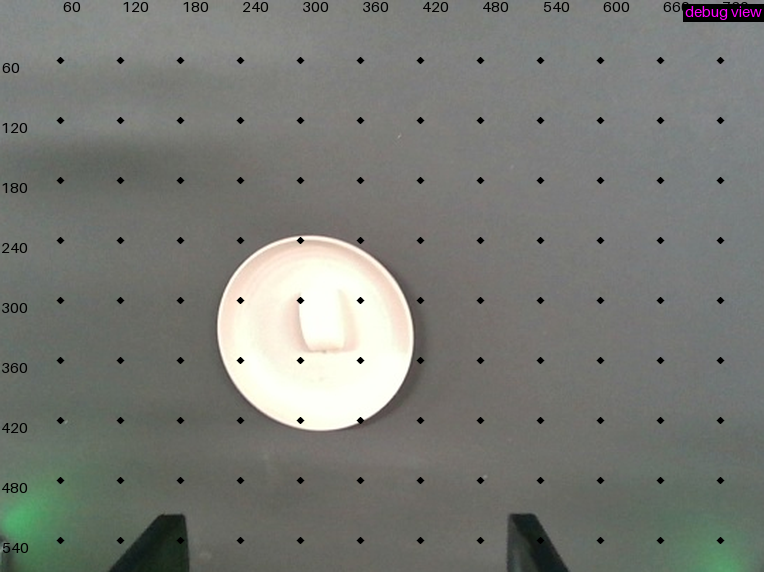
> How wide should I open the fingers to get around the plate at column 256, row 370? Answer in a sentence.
The real-world width of the plate at column 256, row 370 is close to 19.6 cm.
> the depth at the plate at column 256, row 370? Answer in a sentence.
The distance between the camera and the plate at column 256, row 370 comes out to 56.6 cm.
